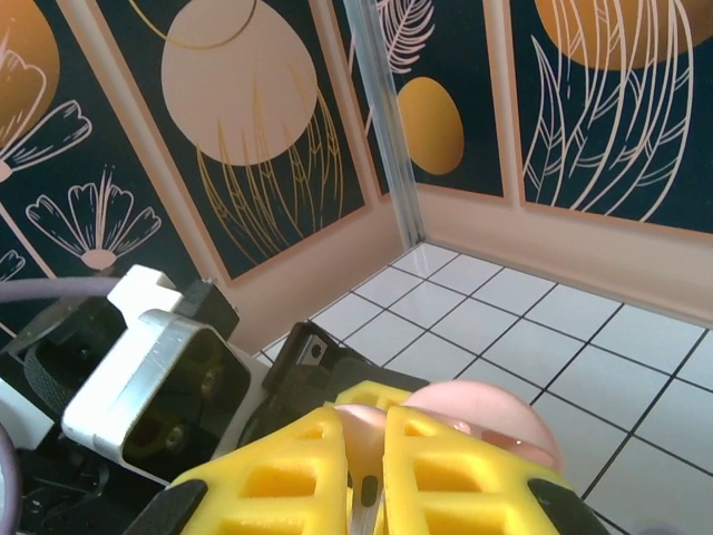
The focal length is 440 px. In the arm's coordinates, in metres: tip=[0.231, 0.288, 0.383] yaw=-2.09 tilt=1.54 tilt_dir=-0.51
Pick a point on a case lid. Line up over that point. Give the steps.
Case lid: pixel (490, 418)
Going straight down, the gripper lands at: (366, 436)
Error right in the picture ≈ 0.028 m
Error up in the picture ≈ 0.021 m
Picture right, in the arm's axes = (cos(yaw), sin(yaw)) = (cos(-2.09), sin(-2.09)) = (-0.496, -0.868)
Picture up, in the arm's axes = (-sin(yaw), cos(yaw)) = (0.868, -0.496)
Move = error right × picture right + error up × picture up = 0.028 × (-0.496, -0.868) + 0.021 × (0.868, -0.496) = (0.004, -0.035) m
Target = tip + move = (0.231, 0.288) + (0.004, -0.035) = (0.235, 0.253) m
Distance to move = √(0.004² + (-0.035)²) = 0.035 m
Lined up before the move (within 0.02 m)? 0.035 ≥ 0.02, so no
